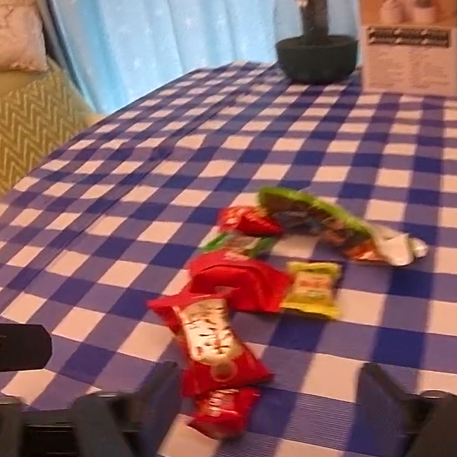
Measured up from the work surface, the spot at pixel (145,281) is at 0 mm.
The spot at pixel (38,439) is 117 mm above the work surface.
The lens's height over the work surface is 185 mm.
